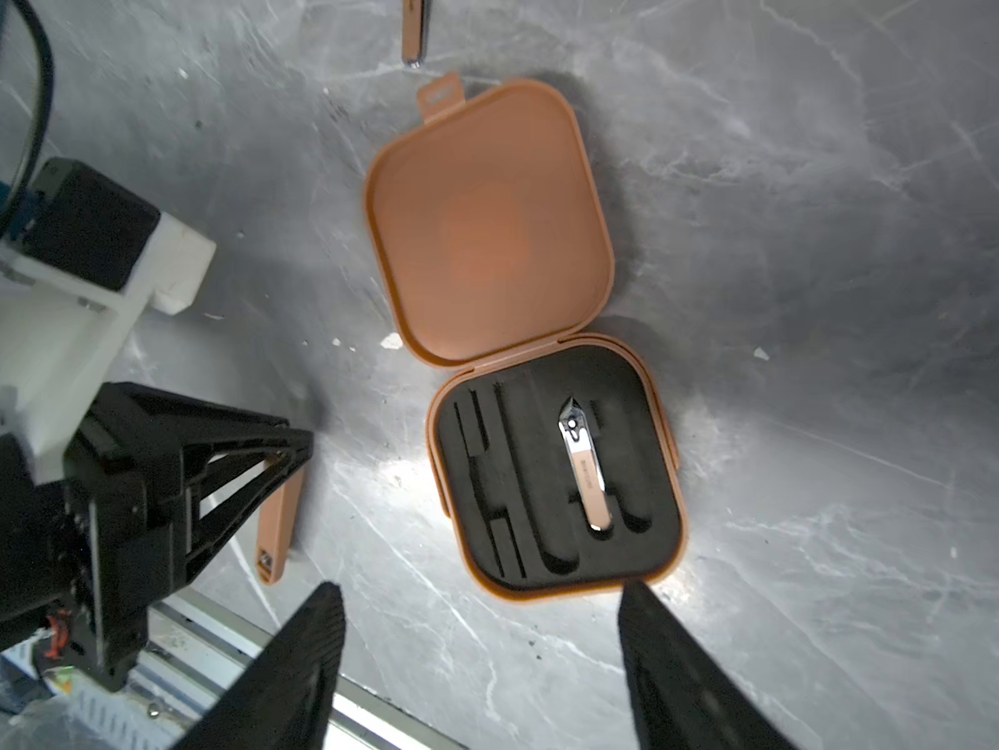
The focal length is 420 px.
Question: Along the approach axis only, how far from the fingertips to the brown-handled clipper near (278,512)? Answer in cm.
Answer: 12 cm.

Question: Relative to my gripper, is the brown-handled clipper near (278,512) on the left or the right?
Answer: Left.

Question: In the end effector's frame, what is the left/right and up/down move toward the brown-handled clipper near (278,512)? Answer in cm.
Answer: 10 cm left, 9 cm down.

